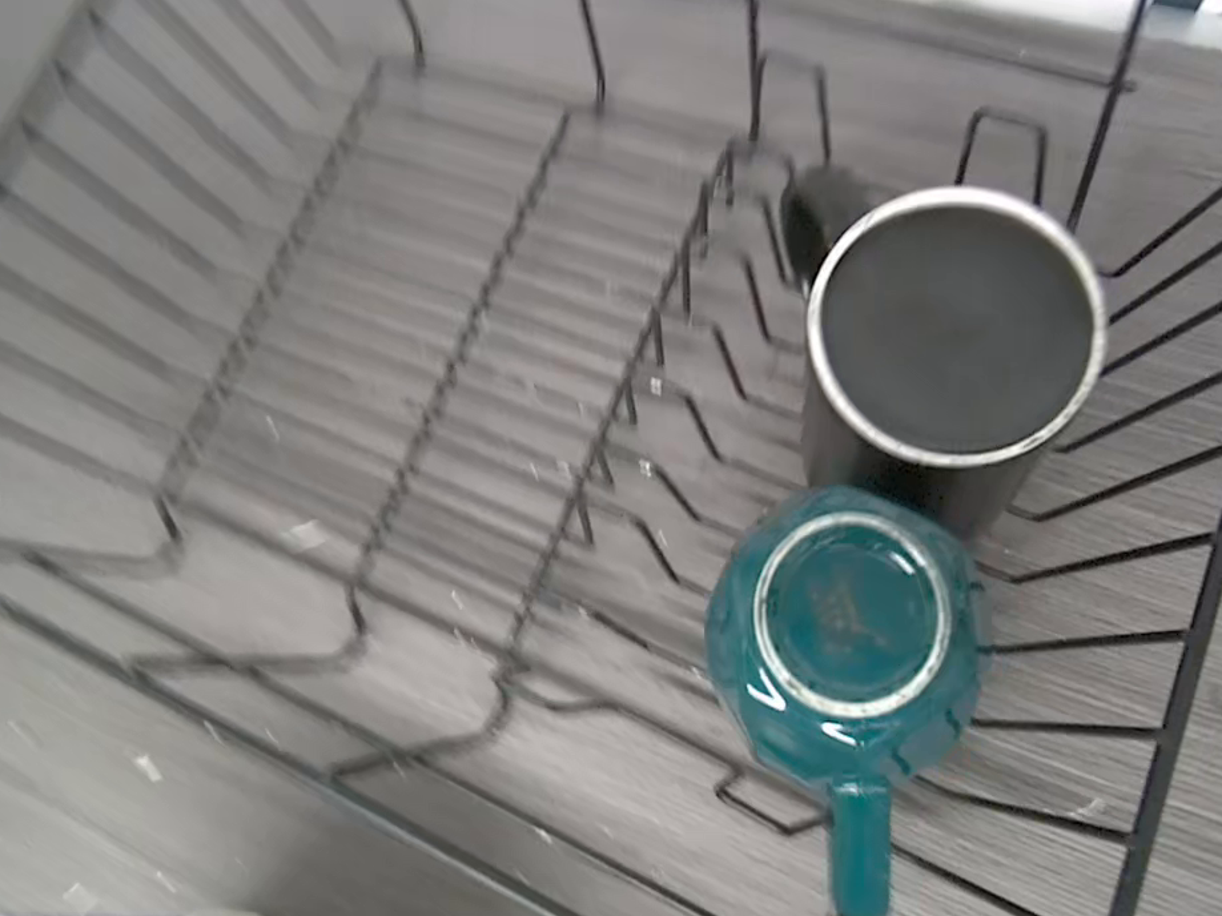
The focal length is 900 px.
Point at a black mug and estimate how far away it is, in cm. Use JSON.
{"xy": [957, 297], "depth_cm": 25.5}
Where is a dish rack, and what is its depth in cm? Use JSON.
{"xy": [326, 386], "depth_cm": 42.8}
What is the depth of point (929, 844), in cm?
33.1
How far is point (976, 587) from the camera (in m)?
0.224
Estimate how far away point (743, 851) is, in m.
0.342
